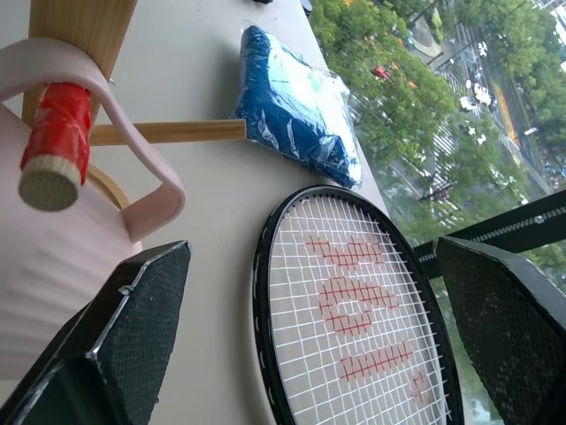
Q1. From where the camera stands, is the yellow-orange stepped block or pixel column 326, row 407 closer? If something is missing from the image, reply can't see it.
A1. can't see it

Q2. Who's closer to the camera, pixel column 521, row 334 or pixel column 271, row 234?
A2. Pixel column 521, row 334.

